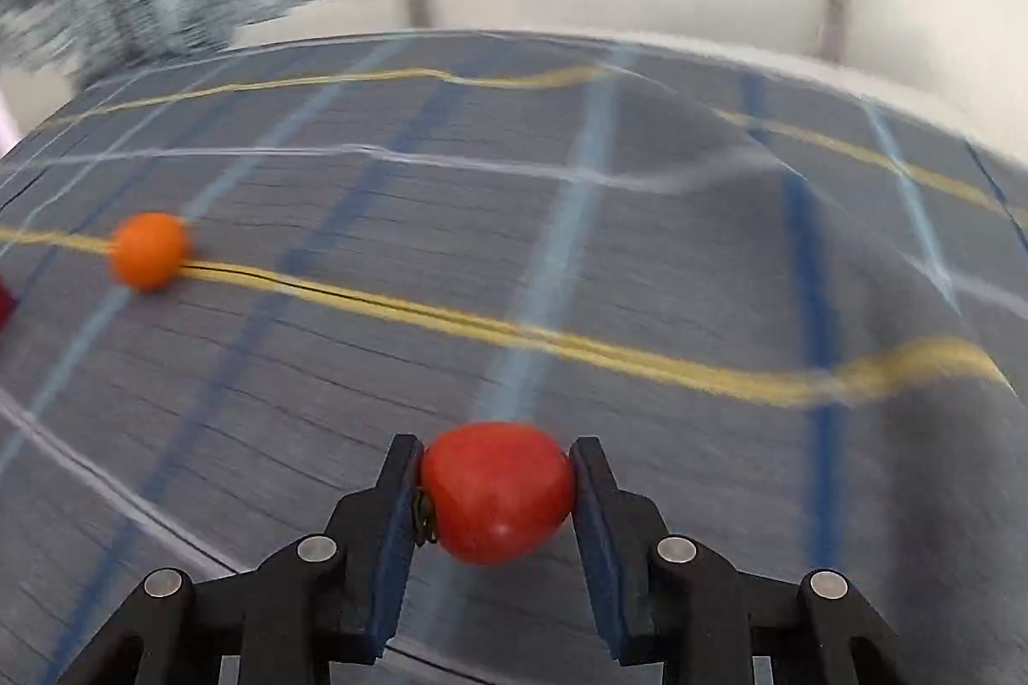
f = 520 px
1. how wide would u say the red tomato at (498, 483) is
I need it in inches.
about 1.2 in
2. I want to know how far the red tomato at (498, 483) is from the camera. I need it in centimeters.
about 9.7 cm
